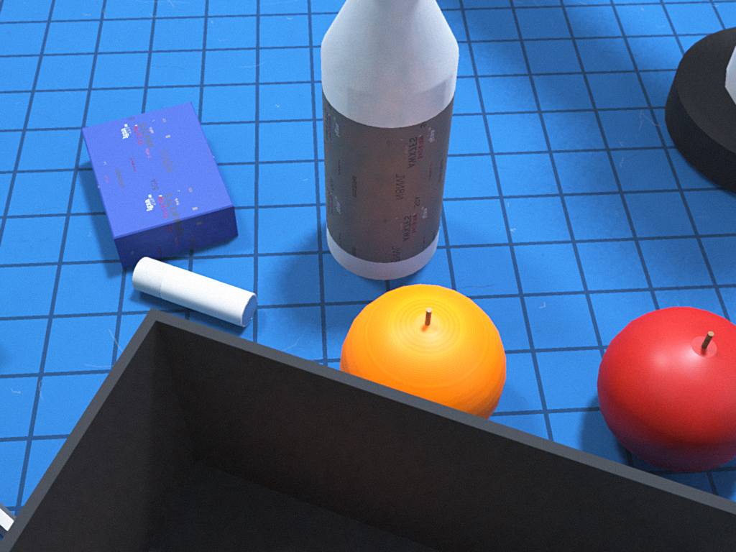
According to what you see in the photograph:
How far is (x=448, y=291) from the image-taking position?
43.3 cm

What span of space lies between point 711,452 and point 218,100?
36.7 centimetres

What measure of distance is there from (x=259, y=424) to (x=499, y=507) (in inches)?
4.03

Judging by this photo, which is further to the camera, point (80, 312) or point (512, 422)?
point (80, 312)

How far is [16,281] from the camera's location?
0.513m

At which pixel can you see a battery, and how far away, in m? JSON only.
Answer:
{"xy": [194, 291], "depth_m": 0.489}

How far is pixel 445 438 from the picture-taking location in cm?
34.0

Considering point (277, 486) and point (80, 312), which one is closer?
point (277, 486)

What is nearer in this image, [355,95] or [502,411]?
[355,95]

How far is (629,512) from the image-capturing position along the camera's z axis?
13.10 inches

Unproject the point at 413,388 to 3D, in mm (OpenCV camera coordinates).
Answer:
(20, 48, 403)

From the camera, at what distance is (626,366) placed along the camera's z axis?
417 mm

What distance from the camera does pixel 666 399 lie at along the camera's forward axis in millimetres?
403

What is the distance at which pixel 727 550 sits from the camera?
328 millimetres

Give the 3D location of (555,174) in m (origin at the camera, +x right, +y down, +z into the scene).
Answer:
(0.113, -0.061, 0.568)

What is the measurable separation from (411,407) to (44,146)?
1.141ft

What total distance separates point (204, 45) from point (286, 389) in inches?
13.92

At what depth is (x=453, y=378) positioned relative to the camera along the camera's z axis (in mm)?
404
